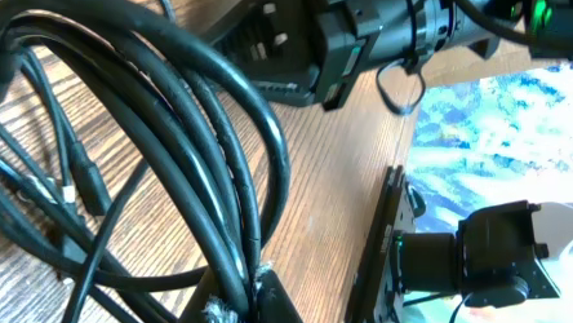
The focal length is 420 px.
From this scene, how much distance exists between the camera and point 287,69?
22.5 cm

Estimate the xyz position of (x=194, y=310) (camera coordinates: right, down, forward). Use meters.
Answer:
(-0.016, 0.025, 0.071)

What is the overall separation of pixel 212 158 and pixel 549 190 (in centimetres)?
109.7

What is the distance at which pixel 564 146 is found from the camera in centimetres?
93.6

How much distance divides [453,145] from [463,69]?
19.7 cm

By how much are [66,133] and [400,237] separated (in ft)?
1.274

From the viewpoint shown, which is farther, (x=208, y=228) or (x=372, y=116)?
(x=372, y=116)

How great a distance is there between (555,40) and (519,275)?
22.8cm

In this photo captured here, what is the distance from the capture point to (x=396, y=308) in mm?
442

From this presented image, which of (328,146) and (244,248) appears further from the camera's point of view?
(328,146)

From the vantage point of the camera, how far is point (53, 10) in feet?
0.238

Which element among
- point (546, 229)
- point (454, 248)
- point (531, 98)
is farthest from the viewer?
point (531, 98)

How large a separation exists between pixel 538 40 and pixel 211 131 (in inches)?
8.74

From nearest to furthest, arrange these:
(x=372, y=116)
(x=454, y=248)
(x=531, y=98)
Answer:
(x=454, y=248) → (x=372, y=116) → (x=531, y=98)

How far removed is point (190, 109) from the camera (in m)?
0.078

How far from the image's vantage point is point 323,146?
1.367ft

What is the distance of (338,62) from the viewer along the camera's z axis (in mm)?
221

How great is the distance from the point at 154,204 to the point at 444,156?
949mm

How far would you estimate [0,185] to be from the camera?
5.86 inches

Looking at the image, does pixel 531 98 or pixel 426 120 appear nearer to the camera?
pixel 531 98

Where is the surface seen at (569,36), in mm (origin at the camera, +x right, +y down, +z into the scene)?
(148, -66, 229)

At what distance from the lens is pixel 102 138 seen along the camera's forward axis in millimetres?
193

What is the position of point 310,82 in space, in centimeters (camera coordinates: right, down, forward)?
(1.3, -4.4, 23.2)
